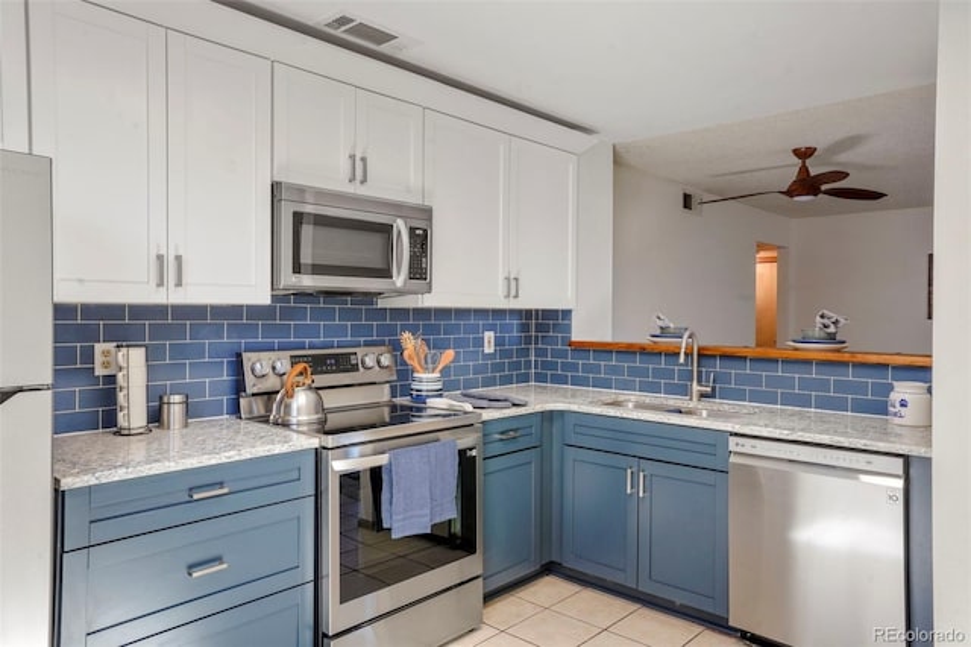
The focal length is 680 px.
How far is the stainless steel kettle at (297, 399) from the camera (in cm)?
249.4
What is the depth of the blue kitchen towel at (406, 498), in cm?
244.5
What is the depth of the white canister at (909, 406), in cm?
259.6
